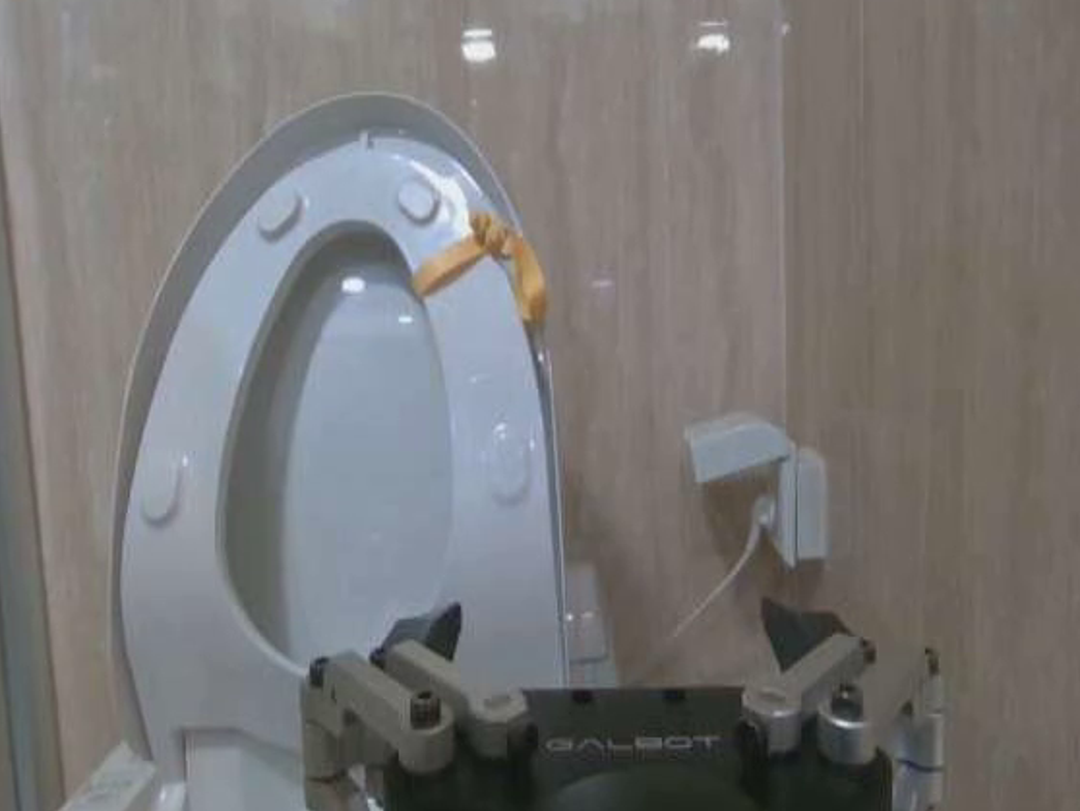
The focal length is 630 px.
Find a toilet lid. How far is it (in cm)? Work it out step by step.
Pixel: (337, 438)
Edge pixels: (122, 444), (551, 418)
Span in pixels = √((551 - 122)² + (444 - 418)²) = 430 px
True span ≈ 35.5 cm
Distance = focal length × true span / span in pixels = 630 × 35.5 / 430 = 52.0 cm
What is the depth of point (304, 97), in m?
0.793
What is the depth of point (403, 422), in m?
0.556
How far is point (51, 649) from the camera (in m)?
0.827
